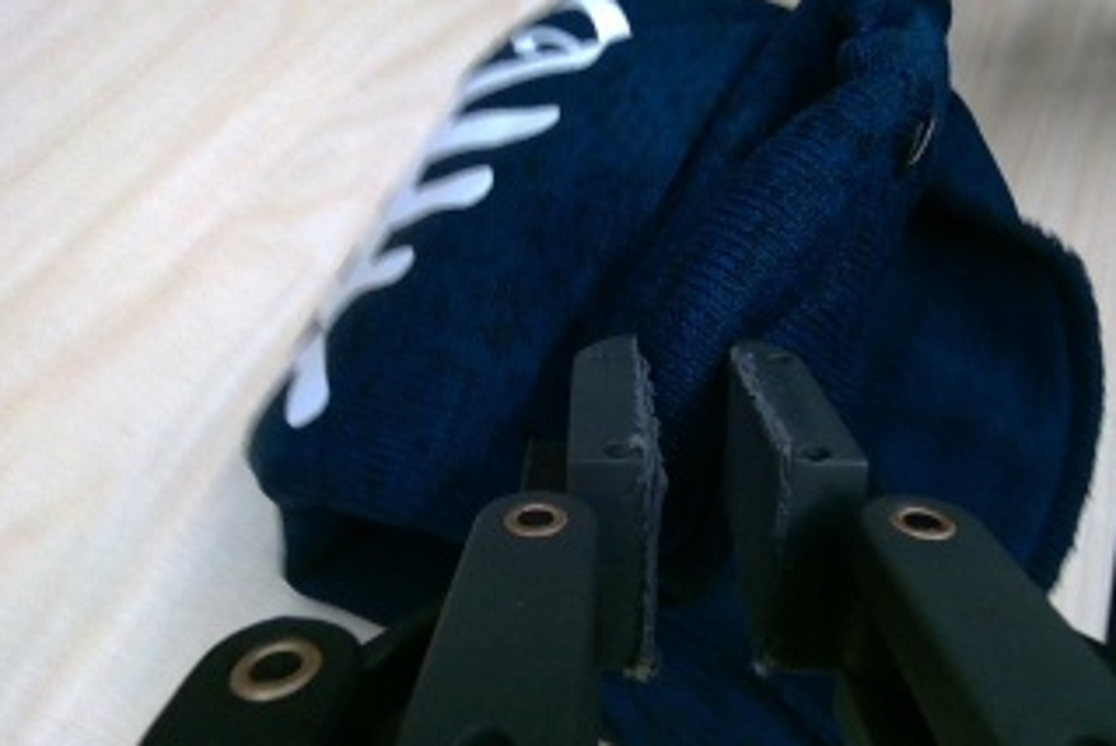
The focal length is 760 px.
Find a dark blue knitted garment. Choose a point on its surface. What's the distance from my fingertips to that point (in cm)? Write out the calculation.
Where the fingertips would meet: pixel (680, 404), depth ≈ 11.4 cm
Dark blue knitted garment: pixel (834, 232), depth ≈ 12.3 cm
Ahead = object depth - fingertip depth = 12.3 - 11.4 = 0.9 cm
Right of the fingertips ≈ 2.6 cm
Down from the fingertips ≈ -2.7 cm
Distance = √(ahead² + right² + down²) = √(0.9² + 2.6² + (-2.7)²) = 3.9 cm
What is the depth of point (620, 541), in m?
0.080
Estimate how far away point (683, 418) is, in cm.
10.7
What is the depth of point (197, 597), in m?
0.169
